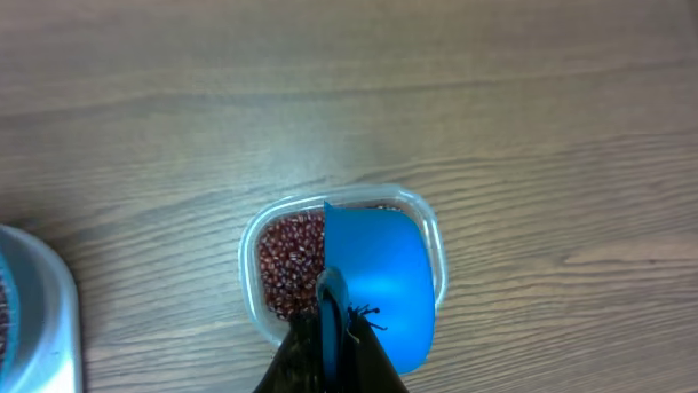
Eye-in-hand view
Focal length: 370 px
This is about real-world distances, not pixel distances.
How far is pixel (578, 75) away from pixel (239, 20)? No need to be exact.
That's roughly 387mm.
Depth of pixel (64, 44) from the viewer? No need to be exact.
The camera is 340mm from pixel (64, 44).
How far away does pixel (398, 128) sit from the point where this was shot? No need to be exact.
Close to 388mm.
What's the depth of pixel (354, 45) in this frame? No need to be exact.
392mm.
